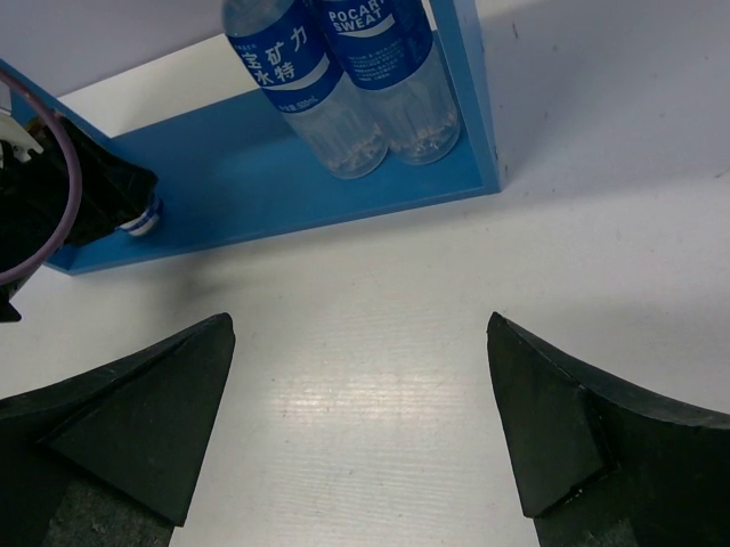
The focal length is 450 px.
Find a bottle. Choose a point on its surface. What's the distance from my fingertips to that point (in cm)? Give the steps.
Where the fingertips would meet: at (358, 327), depth ≈ 14.9 cm
Bottle: at (277, 39), depth ≈ 28.1 cm
Forward = object depth - fingertip depth = 28.1 - 14.9 = 13.2 cm
Right of the fingertips ≈ -5.6 cm
Down from the fingertips ≈ -16.5 cm
Distance = √(forward² + right² + down²) = √(13.2² + (-5.6)² + (-16.5)²) = 21.9 cm
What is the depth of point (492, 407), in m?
0.31
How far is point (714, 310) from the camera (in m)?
0.28
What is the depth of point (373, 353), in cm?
35.4
